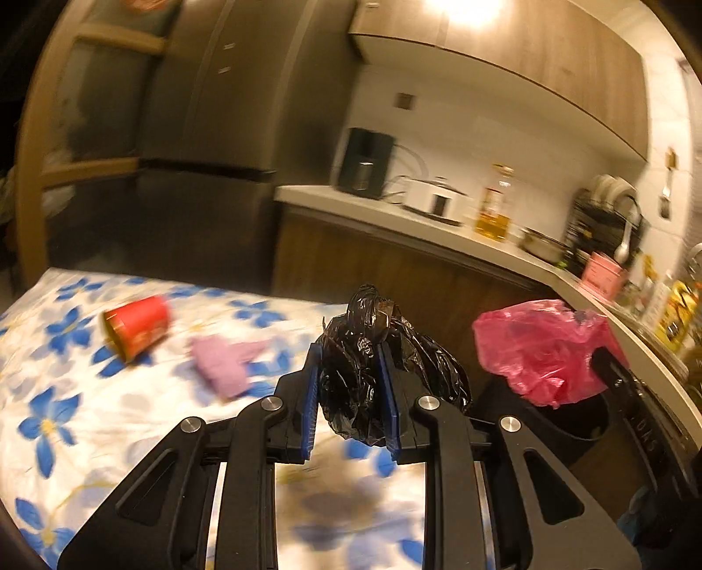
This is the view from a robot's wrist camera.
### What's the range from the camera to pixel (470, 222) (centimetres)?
119.9

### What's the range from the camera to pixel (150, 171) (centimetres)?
80.8

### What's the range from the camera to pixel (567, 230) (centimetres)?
109.3

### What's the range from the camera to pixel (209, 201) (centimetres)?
78.4

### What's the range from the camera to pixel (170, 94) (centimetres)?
67.1

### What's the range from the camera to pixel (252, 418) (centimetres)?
6.7

